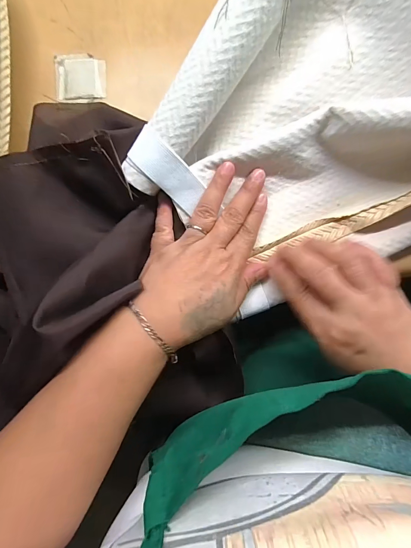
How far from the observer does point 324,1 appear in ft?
0.667

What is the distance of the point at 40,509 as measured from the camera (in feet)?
0.535

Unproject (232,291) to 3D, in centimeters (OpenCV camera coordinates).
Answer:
(2.0, 1.3, 21.6)

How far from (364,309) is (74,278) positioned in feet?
0.642

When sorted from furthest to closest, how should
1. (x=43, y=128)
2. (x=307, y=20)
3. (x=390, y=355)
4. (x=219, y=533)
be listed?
1. (x=43, y=128)
2. (x=307, y=20)
3. (x=390, y=355)
4. (x=219, y=533)

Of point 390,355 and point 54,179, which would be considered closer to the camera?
point 390,355

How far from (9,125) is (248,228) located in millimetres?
215

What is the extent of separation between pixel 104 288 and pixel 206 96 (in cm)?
14.9

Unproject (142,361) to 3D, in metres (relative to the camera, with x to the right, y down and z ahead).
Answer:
(-0.041, 0.056, 0.186)

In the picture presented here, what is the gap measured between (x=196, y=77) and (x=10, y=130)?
0.165 m

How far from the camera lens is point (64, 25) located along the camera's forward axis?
0.880 feet

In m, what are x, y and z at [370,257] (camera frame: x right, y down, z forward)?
(0.115, -0.011, 0.202)

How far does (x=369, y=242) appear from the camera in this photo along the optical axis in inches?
9.47

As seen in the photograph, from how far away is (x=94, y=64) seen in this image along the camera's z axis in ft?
0.872

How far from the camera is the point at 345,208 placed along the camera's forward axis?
0.245 meters

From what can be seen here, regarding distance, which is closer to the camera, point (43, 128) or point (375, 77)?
point (375, 77)

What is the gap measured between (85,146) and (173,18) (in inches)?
6.54

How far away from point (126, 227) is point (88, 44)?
0.187 m

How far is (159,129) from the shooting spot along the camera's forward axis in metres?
0.203

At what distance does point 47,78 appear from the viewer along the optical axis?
260 millimetres

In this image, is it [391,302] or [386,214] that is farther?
[386,214]

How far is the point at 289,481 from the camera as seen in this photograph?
0.152 metres

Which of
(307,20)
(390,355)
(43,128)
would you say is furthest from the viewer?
(43,128)
